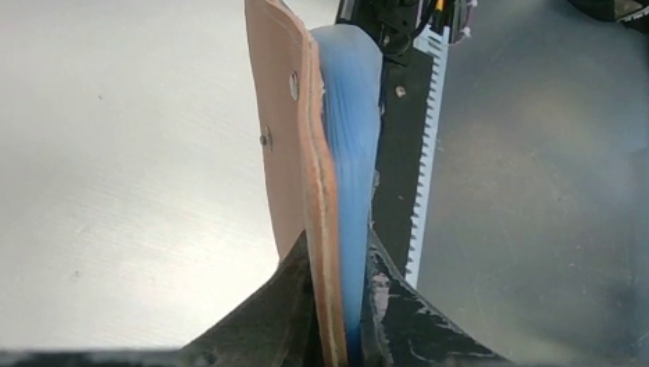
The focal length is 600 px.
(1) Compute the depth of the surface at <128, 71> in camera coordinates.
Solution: 47.8 cm
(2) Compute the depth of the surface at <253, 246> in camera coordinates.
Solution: 48.6 cm
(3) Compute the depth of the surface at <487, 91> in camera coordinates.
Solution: 66.3 cm
